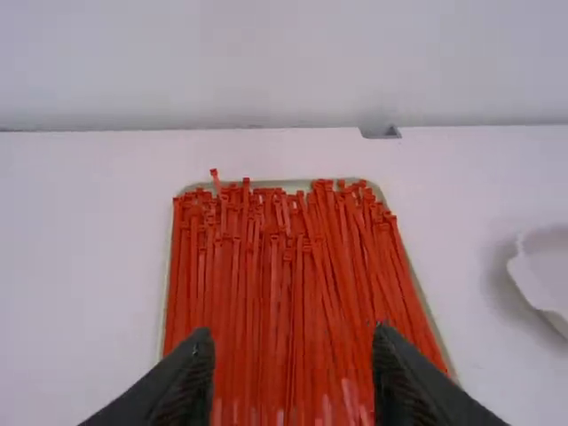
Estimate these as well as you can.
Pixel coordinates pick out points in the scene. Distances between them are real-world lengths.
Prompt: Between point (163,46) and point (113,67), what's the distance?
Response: About 7.5 cm

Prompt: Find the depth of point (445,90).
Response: About 55.6 cm

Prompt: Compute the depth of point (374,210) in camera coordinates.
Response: About 42.5 cm

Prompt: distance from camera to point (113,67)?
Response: About 45.6 cm

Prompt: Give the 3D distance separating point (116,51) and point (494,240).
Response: About 53.7 cm

